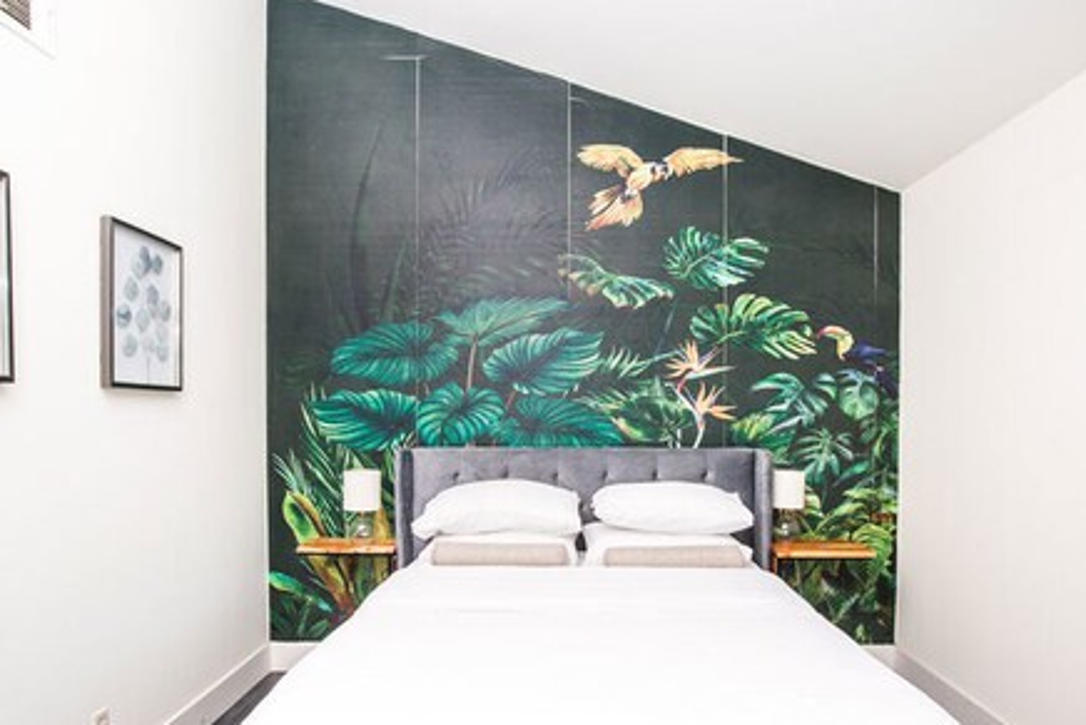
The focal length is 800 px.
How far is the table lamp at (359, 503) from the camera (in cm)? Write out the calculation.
Edges: (362, 467), (362, 538)
Actual size ~ 31.3 cm
Size in the image = 538 - 467 = 71 px
Depth = focal length * actual size / size in the image = 800 * 31.3 / 71 = 352.7 cm
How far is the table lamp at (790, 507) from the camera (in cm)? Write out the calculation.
Edges: (789, 468), (789, 537)
Actual size ~ 30.4 cm
Size in the image = 537 - 468 = 69 px
Depth = focal length * actual size / size in the image = 800 * 30.4 / 69 = 352.5 cm
